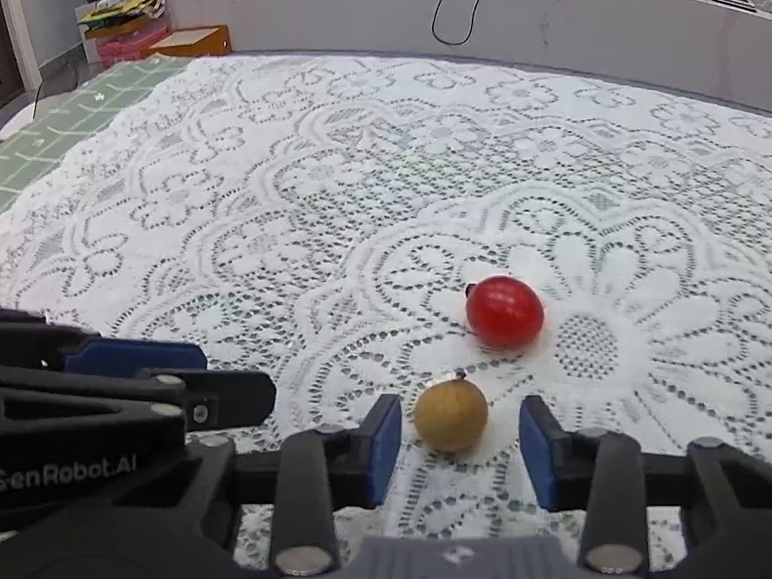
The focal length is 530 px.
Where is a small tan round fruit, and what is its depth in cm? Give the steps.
Pixel: (450, 413)
Edges: (418, 434), (484, 397)
Size in pixels = √((484 − 418)² + (434 − 397)²) = 76 px
Actual size ≈ 2.7 cm
Distance from the camera = focal length × actual size / size in pixels = 530 × 2.7 / 76 = 18.8 cm
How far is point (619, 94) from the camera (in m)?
0.43
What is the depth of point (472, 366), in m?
0.22
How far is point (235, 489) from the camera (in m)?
0.08
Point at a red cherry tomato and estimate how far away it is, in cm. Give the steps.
Pixel: (505, 311)
Edges: (467, 311), (543, 311)
Size in pixels = 543 − 467 = 76 px
Actual size ≈ 3.2 cm
Distance from the camera = focal length × actual size / size in pixels = 530 × 3.2 / 76 = 22.3 cm
